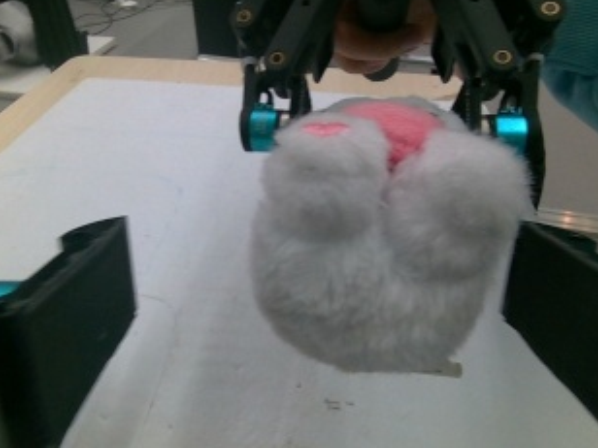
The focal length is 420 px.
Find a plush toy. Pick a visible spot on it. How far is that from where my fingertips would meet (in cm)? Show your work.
Where the fingertips would meet: at (311, 242), depth ~ 11.4 cm
Plush toy: at (395, 206), depth ~ 7.2 cm
Forward = object depth - fingertip depth = 7.2 - 11.4 = -4.2 cm
Right of the fingertips ~ 1.1 cm
Down from the fingertips ~ -0.9 cm
Distance = sqrt(forward**2 + right**2 + down**2) = sqrt((-4.2)**2 + 1.1**2 + (-0.9)**2) = 4.4 cm
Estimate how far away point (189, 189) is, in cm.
37.6
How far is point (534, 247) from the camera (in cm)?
8.7
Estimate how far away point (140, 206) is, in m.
0.359
